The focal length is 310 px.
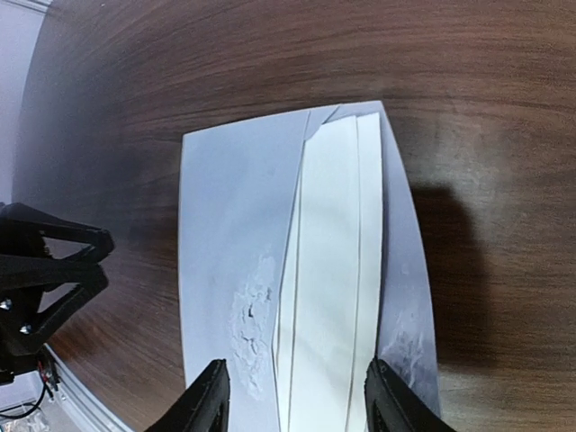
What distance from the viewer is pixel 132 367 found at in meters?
0.222

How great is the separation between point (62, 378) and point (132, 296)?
33.0 centimetres

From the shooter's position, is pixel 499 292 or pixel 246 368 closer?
pixel 499 292

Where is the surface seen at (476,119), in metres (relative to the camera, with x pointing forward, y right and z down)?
(0.106, 0.076, -0.039)

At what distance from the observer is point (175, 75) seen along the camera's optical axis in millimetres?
188

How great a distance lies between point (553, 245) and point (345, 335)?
97 mm

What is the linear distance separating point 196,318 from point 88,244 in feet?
0.285

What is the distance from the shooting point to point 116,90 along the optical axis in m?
0.228

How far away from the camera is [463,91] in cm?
10.8

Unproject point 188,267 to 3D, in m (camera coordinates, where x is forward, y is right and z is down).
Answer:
(0.180, -0.064, 0.033)

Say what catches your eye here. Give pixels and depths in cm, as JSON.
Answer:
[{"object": "desk", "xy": [270, 54], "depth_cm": 15.2}, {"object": "folded letter", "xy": [328, 270], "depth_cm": 13.1}, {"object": "envelope", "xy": [225, 225], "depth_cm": 16.5}]

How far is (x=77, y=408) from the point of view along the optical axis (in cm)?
31.5

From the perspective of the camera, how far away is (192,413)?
61mm

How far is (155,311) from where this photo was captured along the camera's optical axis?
200 millimetres

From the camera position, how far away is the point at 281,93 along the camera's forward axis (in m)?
0.149

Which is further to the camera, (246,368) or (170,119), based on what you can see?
(170,119)

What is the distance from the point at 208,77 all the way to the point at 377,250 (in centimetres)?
14.3

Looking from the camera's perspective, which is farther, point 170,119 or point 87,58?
point 87,58
